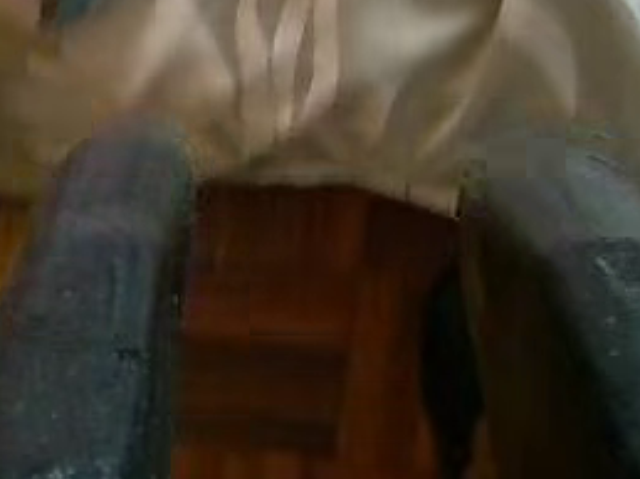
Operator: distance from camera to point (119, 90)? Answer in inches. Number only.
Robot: 11.3
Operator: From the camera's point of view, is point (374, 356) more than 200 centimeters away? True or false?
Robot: False
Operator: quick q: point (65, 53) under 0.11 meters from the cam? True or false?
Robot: False
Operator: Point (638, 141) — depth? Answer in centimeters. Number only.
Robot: 28.8
